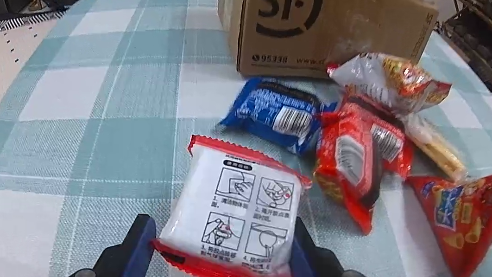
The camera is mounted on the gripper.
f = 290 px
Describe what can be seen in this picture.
Several small, colourful packets lie on a table with a checked cloth, and a cardboard box marked SF stands behind them. In front, a white packet with red edges and printed instruction pictures sits between the dark fingers of a gripper.
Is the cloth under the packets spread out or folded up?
Spread out
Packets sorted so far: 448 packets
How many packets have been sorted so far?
448 packets
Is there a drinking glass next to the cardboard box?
No, there is no drinking glass next to the box.
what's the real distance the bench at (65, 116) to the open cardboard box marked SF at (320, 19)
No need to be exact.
~27 cm.
